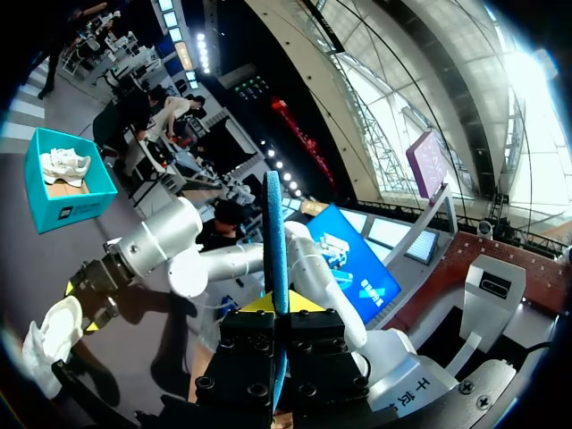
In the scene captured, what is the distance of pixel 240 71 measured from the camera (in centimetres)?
507.9

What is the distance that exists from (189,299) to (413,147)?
2.26 m

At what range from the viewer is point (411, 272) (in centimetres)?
218.7

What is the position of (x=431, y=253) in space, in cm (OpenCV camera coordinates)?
(212.3, 49.6, 209.4)

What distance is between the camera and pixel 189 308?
0.72m

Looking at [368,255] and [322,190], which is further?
[322,190]

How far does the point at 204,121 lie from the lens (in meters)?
5.45

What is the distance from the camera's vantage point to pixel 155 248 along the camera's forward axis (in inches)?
11.80

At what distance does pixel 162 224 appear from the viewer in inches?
12.49

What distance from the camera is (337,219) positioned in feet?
5.12

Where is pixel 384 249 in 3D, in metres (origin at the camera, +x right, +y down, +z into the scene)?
(1.826, 0.559, 3.065)

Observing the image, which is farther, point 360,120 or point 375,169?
point 375,169

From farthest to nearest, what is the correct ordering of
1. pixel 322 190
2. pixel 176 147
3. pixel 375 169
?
pixel 322 190, pixel 375 169, pixel 176 147

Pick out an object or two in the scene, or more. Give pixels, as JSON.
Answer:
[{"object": "insole", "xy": [274, 234]}]

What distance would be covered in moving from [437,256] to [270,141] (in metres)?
5.80

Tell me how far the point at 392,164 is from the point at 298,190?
332.4 centimetres

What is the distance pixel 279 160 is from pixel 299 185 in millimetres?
1136

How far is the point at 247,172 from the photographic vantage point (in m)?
6.16
